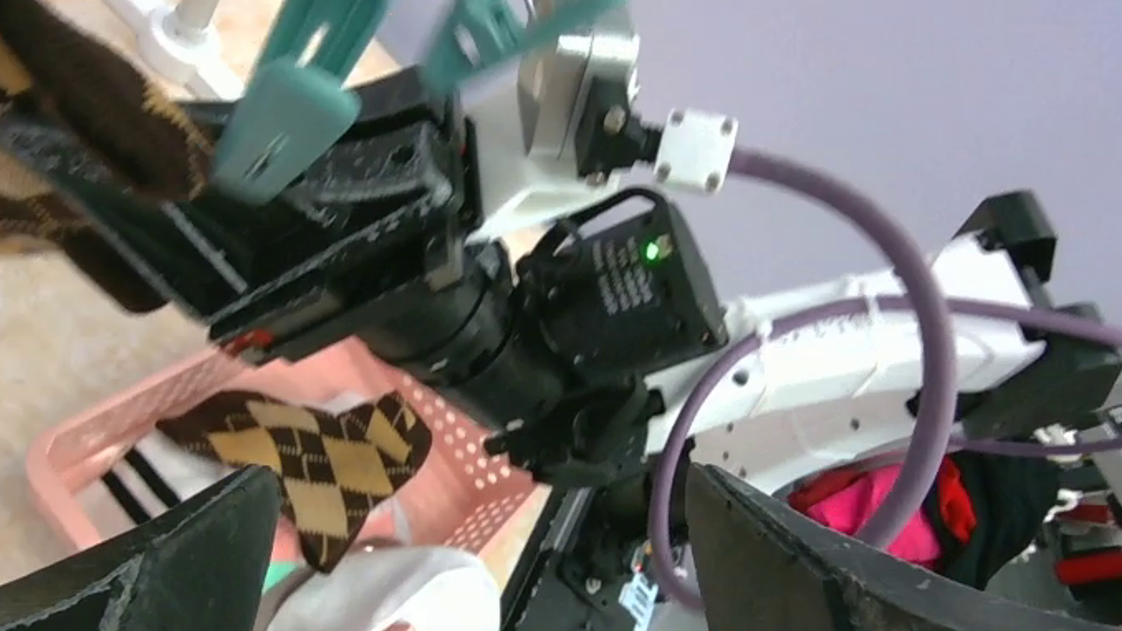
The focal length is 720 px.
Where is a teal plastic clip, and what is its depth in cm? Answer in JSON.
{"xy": [273, 161], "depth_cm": 19.1}
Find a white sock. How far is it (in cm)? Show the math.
Pixel: (421, 585)
Edges: (272, 619), (499, 610)
Apparent span = √((499 - 272)² + (619 - 610)²) = 227 px
True span ≈ 14.7 cm
Distance = focal length · true span / apparent span = 720 · 14.7 / 227 = 46.6 cm
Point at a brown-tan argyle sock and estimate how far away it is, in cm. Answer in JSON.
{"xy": [346, 456], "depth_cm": 45.1}
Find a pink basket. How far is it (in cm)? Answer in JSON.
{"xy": [464, 497], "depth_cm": 59.1}
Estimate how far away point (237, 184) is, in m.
0.201
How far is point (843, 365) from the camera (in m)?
0.325
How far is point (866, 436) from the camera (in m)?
0.443
